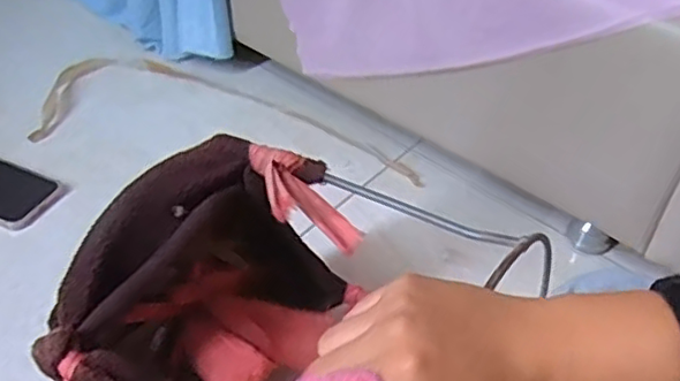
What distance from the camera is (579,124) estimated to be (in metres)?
0.66

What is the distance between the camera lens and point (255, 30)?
92.4 centimetres

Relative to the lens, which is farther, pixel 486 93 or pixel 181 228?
pixel 486 93

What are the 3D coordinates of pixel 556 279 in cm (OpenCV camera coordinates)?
(25.7, 10.6, 79.9)

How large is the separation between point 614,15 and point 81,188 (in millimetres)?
609

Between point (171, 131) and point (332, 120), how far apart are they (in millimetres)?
212

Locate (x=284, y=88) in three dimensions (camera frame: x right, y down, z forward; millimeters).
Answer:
(-79, -146, 970)

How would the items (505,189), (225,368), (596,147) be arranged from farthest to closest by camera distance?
(505,189), (596,147), (225,368)

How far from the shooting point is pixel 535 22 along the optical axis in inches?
24.80

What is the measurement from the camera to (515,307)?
326mm

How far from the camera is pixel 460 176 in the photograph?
86.0 cm

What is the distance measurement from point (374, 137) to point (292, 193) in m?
0.44

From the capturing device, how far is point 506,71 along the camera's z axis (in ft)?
2.22

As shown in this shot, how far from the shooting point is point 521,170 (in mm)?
746

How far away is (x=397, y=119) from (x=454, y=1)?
7.29 inches

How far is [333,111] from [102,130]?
0.30m

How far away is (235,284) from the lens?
0.58 m

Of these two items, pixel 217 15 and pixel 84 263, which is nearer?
pixel 84 263

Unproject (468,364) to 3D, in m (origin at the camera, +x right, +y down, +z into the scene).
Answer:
(0.055, 0.074, 0.289)

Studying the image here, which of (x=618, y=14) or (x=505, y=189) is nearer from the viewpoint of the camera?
(x=618, y=14)

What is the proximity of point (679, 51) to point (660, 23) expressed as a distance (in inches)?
1.13

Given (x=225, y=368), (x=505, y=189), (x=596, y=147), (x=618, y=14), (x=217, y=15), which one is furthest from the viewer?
(x=217, y=15)

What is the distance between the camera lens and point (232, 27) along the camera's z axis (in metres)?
0.94
